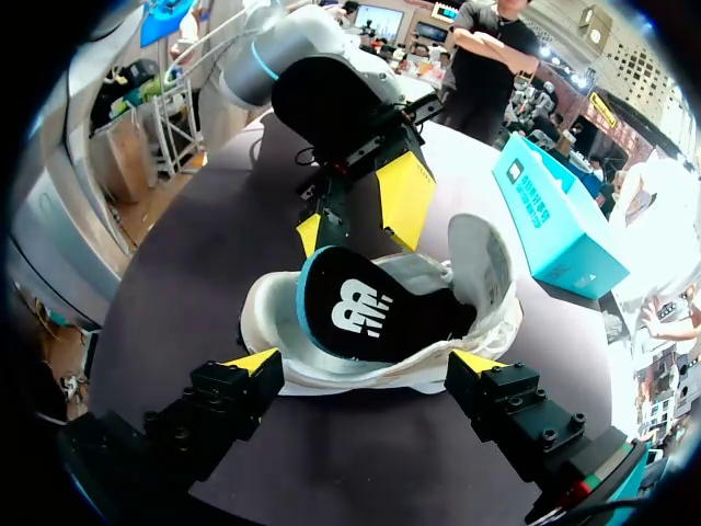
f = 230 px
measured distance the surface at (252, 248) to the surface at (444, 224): 287 millimetres
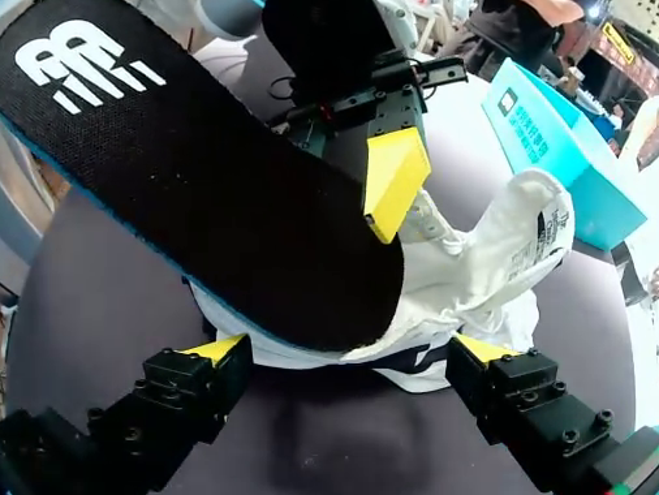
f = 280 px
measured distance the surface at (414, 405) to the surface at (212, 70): 556 millimetres
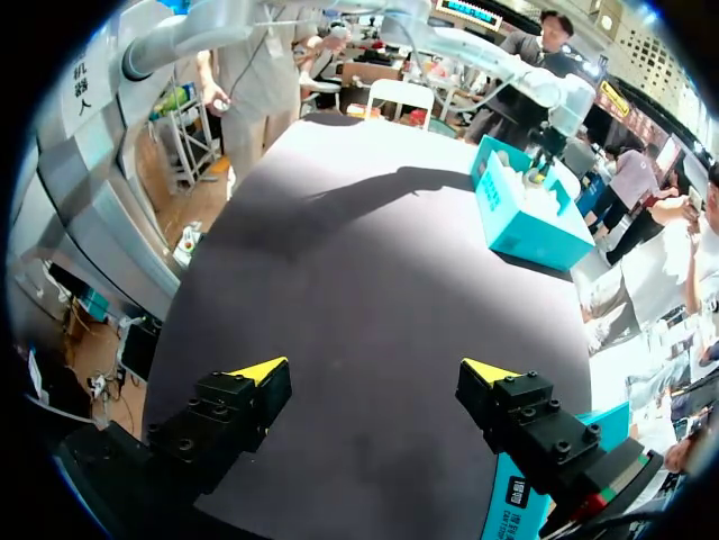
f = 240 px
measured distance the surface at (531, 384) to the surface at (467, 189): 679 millimetres
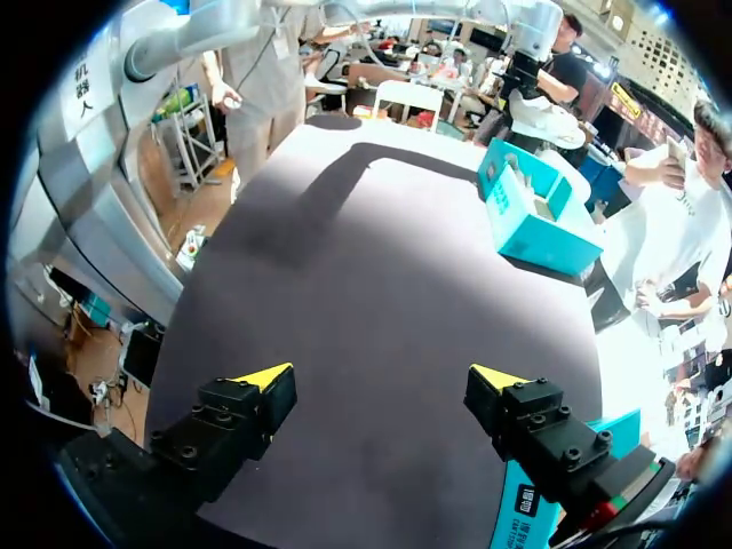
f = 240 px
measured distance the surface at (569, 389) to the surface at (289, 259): 646 millimetres
